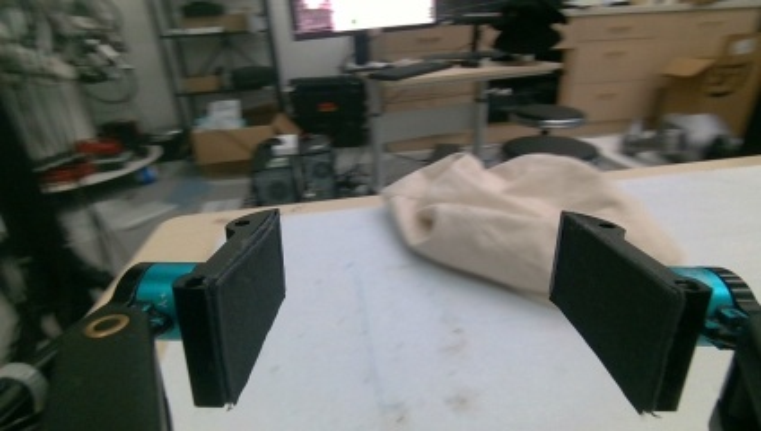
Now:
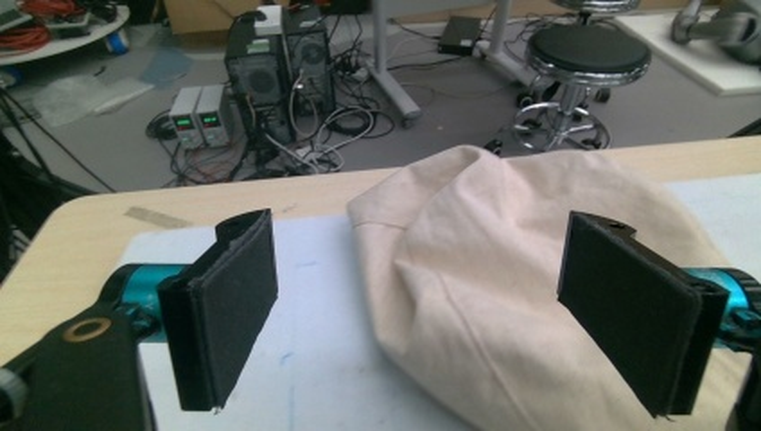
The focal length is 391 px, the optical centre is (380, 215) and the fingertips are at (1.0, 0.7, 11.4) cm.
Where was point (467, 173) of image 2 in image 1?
[459, 162]
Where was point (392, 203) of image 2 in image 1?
[411, 187]
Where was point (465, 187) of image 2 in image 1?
[459, 168]
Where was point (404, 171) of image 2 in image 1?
[417, 172]
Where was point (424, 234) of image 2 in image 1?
[435, 194]
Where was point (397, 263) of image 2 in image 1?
[419, 211]
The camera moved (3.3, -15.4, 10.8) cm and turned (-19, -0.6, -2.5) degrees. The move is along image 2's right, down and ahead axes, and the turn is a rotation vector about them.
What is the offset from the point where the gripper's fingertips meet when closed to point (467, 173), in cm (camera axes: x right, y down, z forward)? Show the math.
In image 1: (459, 162)
Lens distortion: small
Corrected for the turn = (459, 162) rotated by (19, 0.6, 2.5) degrees = (478, 22)
Shift in y = 22 - 173 = -151 px
Pixels from centre = 22 - 215 = -193 px
Depth = (focal length · move down - pixels from centre · move ahead) / shift = (391 · (-15.4) - (-193) · 10.8) / (-151) = (-6021.4 - (-2084.4)) / (-151) = -3937 / (-151) = 26.1 cm
Right of the camera = (x - centre x) · depth / focal length = (467 - 380) · 26.1 / 391 = 5.8 cm
Down from the camera = (y - centre y) · depth / focal length = (173 - 215) · 26.1 / 391 = -2.8 cm
From the fingertips = (right, down, depth) - fingertips = (5.8, -2.8, 26.1) - (1.0, 0.7, 11.4) = (4.8, -3.5, 14.7) cm
If I closed now, would that point be between the fingertips? no
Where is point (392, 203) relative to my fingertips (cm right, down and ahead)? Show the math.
In image 1: (411, 187)
Lens distortion: small
Corrected for the turn = (411, 187) rotated by (19, 0.6, 2.5) degrees = (422, 50)
Shift in y = 50 - 203 = -153 px
Pixels from centre = 50 - 215 = -165 px
Depth = (focal length · move down - pixels from centre · move ahead) / shift = (391 · (-15.4) - (-165) · 10.8) / (-153) = (-6021.4 - (-1782)) / (-153) = -4239.4 / (-153) = 27.7 cm
Right of the camera = (x - centre x) · depth / focal length = (392 - 380) · 27.7 / 391 = 0.9 cm
Down from the camera = (y - centre y) · depth / focal length = (203 - 215) · 27.7 / 391 = -0.9 cm
From the fingertips = (right, down, depth) - fingertips = (0.9, -0.9, 27.7) - (1.0, 0.7, 11.4) = (-0.1, -1.6, 16.3) cm
If I closed now, would that point be between the fingertips? no
